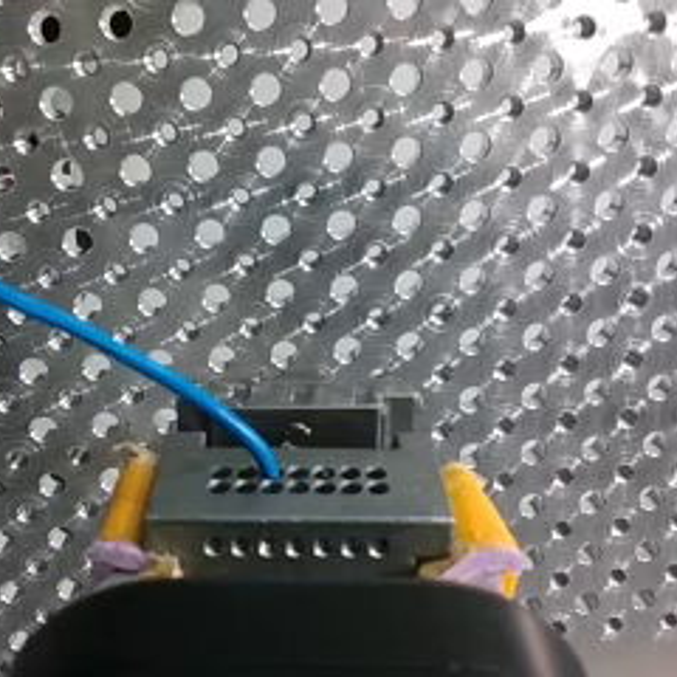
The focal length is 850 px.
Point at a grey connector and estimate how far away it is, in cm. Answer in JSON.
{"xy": [303, 523], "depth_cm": 12.4}
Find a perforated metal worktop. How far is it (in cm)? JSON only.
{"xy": [675, 212], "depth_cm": 25.8}
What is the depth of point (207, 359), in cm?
27.0
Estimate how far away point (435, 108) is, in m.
0.249
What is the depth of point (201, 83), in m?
0.242
